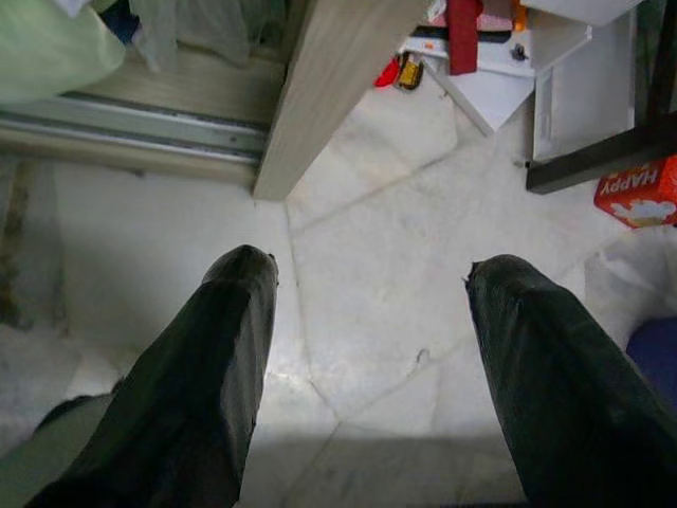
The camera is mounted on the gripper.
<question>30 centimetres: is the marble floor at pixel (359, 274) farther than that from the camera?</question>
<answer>Yes</answer>
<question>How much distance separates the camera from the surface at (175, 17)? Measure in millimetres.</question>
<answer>336</answer>
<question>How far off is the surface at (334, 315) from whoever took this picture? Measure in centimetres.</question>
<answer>66</answer>
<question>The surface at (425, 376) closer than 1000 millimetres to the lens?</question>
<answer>Yes</answer>
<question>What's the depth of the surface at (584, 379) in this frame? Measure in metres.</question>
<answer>0.06</answer>
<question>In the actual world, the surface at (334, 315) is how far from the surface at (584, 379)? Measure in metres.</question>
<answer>0.61</answer>
